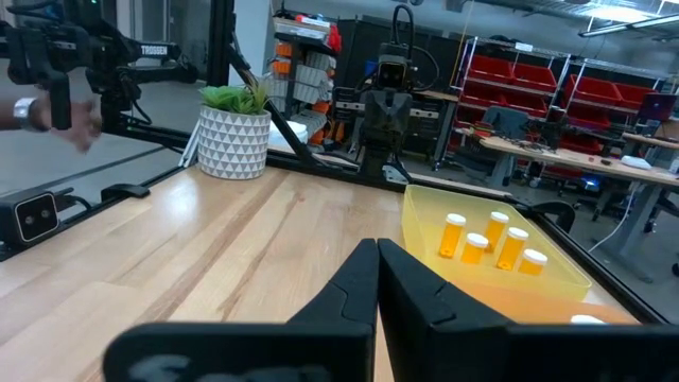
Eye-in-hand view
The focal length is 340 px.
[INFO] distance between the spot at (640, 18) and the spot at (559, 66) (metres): 0.96
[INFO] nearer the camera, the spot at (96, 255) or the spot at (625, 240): spot at (96, 255)
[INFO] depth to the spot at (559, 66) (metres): 3.90
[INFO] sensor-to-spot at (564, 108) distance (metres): 3.74
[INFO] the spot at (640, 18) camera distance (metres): 3.79
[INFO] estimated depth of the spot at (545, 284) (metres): 0.37
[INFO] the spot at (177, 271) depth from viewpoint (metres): 0.37
